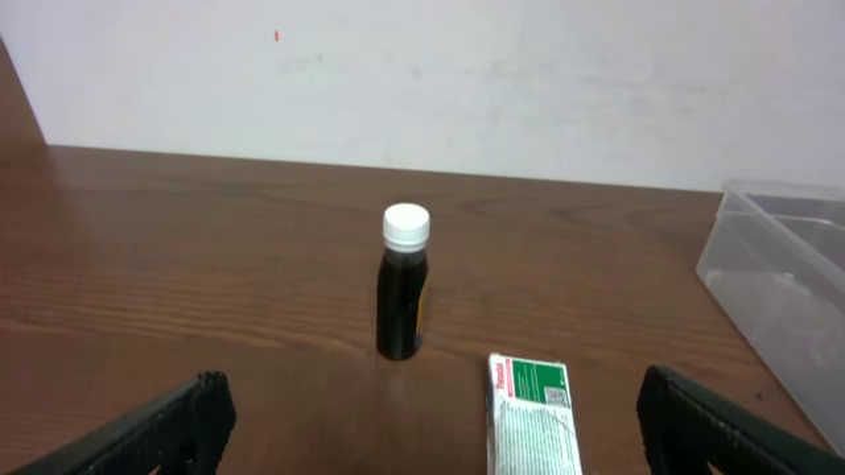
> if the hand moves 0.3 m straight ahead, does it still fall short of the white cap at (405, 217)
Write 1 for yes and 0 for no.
0
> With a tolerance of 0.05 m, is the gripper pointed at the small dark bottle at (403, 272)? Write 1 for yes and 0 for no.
0
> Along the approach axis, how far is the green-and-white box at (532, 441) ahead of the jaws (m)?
0.091 m
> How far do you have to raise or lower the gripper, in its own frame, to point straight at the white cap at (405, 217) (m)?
0.035 m down
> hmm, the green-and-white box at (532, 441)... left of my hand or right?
Right
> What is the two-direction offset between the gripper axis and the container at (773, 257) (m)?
0.277 m right; 0.091 m down
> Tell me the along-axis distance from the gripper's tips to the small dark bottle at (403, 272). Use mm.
172 mm
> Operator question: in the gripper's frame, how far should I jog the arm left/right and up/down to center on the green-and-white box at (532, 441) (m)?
0.059 m right; 0.131 m down
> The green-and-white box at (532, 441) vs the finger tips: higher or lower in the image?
Lower
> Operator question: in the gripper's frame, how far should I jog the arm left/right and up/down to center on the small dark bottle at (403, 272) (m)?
0.014 m left; 0.071 m down
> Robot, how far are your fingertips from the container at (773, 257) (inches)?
14.5 in
